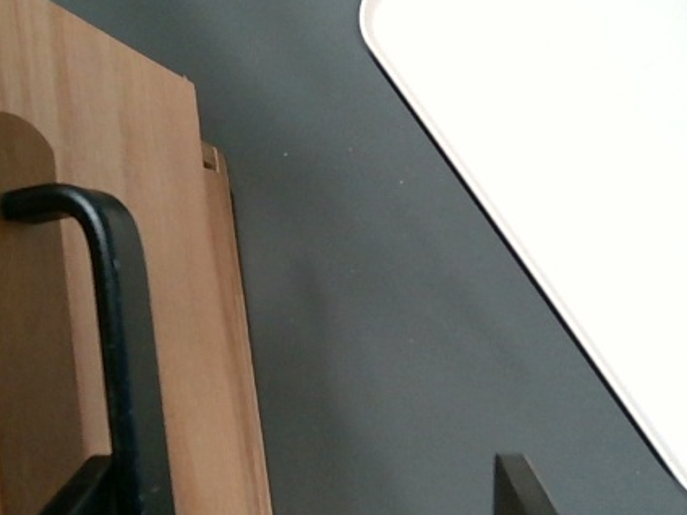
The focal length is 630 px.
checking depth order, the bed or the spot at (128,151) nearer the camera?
No bed visible
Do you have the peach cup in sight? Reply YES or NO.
NO
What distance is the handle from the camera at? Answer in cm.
14 cm
